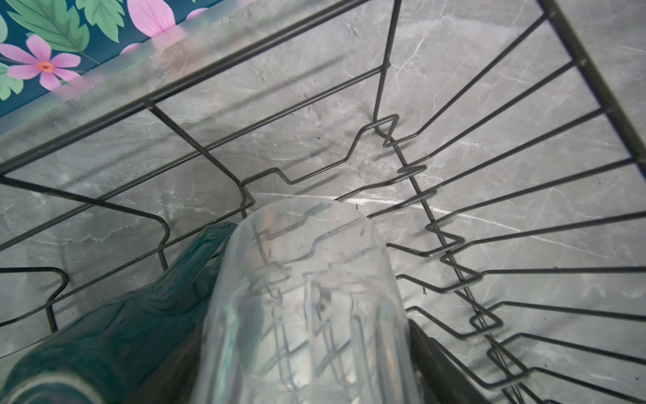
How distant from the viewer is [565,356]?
0.640ft

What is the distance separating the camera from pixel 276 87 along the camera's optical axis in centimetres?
23.1

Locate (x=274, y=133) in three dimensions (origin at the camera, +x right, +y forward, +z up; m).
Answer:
(-0.036, 0.226, 0.067)

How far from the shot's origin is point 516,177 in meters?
0.212

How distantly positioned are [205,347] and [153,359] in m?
0.030

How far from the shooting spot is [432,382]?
6.7 cm

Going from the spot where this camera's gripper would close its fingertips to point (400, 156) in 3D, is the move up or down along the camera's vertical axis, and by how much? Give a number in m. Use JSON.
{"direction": "up", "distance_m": 0.091}

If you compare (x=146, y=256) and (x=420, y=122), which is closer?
(x=146, y=256)

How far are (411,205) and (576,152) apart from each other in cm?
16.3

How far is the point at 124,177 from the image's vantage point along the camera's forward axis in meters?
0.228

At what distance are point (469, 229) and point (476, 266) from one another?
0.104ft

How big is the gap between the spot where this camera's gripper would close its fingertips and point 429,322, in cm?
15.9

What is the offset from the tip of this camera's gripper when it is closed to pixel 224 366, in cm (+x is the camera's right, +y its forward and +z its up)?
(-2.6, -2.4, 0.4)

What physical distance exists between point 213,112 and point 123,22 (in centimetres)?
13.7

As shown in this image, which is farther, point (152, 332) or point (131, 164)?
point (131, 164)

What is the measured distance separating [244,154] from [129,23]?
189 mm

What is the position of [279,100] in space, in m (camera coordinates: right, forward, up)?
(-0.031, 0.229, 0.099)

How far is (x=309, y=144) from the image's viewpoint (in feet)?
0.731

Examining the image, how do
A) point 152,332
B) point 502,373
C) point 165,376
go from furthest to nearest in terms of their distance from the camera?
1. point 502,373
2. point 152,332
3. point 165,376

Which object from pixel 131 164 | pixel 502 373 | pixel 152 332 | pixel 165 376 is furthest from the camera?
pixel 131 164

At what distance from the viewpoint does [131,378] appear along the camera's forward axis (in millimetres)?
80

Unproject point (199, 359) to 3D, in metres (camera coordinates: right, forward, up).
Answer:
(-0.037, 0.075, -0.048)

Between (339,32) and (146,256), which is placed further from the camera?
(339,32)

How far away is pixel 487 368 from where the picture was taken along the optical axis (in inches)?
7.71

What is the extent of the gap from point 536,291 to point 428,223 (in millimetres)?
109

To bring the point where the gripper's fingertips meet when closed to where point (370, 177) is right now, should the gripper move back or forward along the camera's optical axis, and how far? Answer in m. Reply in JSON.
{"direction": "forward", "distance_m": 0.123}

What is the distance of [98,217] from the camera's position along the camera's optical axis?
0.225 metres
